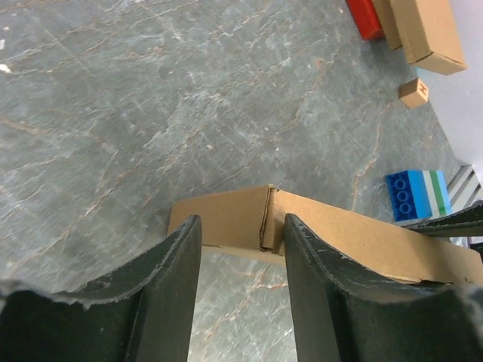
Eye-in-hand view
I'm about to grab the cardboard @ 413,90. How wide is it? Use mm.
~44 millimeters.
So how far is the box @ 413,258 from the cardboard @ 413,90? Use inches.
~15.4 inches.
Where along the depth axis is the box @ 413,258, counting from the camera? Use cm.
~19.8 centimeters.
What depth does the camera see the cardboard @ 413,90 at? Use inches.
~19.8 inches.
